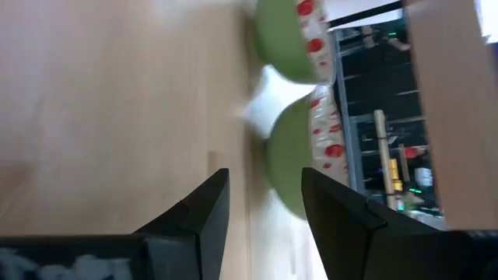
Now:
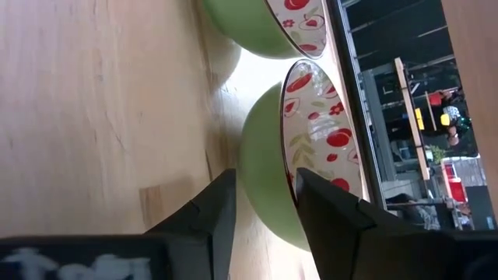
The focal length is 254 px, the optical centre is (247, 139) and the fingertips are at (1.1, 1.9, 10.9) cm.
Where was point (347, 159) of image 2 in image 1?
[339, 168]
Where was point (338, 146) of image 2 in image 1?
[333, 157]
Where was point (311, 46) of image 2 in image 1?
[323, 78]
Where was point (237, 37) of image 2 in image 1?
[275, 63]
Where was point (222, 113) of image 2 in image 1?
[253, 117]
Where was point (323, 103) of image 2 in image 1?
[325, 122]
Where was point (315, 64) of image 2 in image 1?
[328, 91]
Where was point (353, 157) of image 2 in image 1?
[344, 167]
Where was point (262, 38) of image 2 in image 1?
[294, 65]
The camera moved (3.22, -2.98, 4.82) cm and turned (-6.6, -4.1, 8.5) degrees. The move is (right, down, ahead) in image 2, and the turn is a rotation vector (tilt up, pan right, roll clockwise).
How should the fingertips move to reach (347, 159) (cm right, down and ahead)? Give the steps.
Match in image 1: (339, 168)
Lens distortion: small
With the camera's turn undone = (339, 168) rotated by (6.6, 4.1, -8.5) degrees = (361, 124)
Parallax in y = 124 − 159 = -35 px
Pixels from centre = 124 − 139 = -15 px
Depth = (focal length × move down − pixels from centre × move ahead) ÷ parallax = (254 × (-2.98) − (-15) × 4.82) ÷ (-35) = (-756.92 − (-72.3)) ÷ (-35) = -684.62 ÷ (-35) = 19.6 cm
Right of the camera = (x − centre x) × depth ÷ focal length = (347 − 247) × 19.6 ÷ 254 = 7.7 cm
Down from the camera = (y − centre y) × depth ÷ focal length = (159 − 139) × 19.6 ÷ 254 = 1.5 cm
From the fingertips = (right, down, depth) − fingertips = (7.7, 1.5, 19.6) − (1.1, 1.9, 10.9) = (6.6, -0.4, 8.7) cm
Between the fingers? no
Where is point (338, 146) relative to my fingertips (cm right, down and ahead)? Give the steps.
Match in image 1: (333, 157)
Lens distortion: small
With the camera's turn undone = (333, 157) rotated by (6.6, 4.1, -8.5) degrees = (353, 113)
Parallax in y = 113 − 146 = -33 px
Pixels from centre = 113 − 139 = -26 px
Depth = (focal length × move down − pixels from centre × move ahead) ÷ parallax = (254 × (-2.98) − (-26) × 4.82) ÷ (-33) = (-756.92 − (-125.32)) ÷ (-33) = -631.6 ÷ (-33) = 19.1 cm
Right of the camera = (x − centre x) × depth ÷ focal length = (338 − 247) × 19.1 ÷ 254 = 6.8 cm
Down from the camera = (y − centre y) × depth ÷ focal length = (146 − 139) × 19.1 ÷ 254 = 0.5 cm
From the fingertips = (right, down, depth) − fingertips = (6.8, 0.5, 19.1) − (1.1, 1.9, 10.9) = (5.7, -1.4, 8.2) cm
Between the fingers? no
